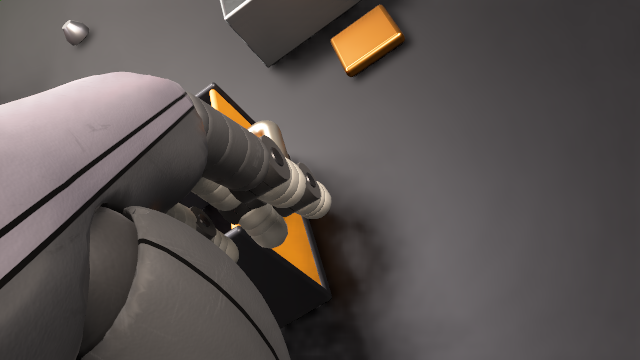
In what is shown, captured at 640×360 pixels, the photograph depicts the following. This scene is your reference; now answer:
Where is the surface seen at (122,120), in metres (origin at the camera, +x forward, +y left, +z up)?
(0.092, 0.033, 0.010)

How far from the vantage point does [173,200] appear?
10.6cm

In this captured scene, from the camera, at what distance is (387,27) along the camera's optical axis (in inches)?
22.32

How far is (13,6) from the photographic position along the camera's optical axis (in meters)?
1.636

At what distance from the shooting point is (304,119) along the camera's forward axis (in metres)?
0.583

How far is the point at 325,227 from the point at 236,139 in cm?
34.5

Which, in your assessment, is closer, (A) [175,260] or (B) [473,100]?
(A) [175,260]

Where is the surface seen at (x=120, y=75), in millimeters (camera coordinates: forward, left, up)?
(114, 41, 22)

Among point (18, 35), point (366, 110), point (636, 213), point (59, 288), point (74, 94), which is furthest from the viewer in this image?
point (18, 35)

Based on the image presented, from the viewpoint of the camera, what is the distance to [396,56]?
557 millimetres

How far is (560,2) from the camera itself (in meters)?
0.476

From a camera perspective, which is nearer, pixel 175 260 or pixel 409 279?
pixel 175 260

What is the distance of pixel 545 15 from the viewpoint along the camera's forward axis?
0.477m

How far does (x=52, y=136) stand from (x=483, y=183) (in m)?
0.381

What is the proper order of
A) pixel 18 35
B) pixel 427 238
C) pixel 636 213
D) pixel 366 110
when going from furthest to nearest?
pixel 18 35 → pixel 366 110 → pixel 427 238 → pixel 636 213

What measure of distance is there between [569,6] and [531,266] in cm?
24.1

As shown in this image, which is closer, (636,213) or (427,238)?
(636,213)

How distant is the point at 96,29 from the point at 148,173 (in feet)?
3.750

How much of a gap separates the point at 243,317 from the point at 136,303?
0.017 m

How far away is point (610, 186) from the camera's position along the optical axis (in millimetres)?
366

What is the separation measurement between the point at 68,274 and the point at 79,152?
0.021 meters

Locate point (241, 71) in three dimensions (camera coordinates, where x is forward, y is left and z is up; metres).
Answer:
(0.708, 0.101, 0.140)

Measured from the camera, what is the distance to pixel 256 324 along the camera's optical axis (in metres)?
0.085
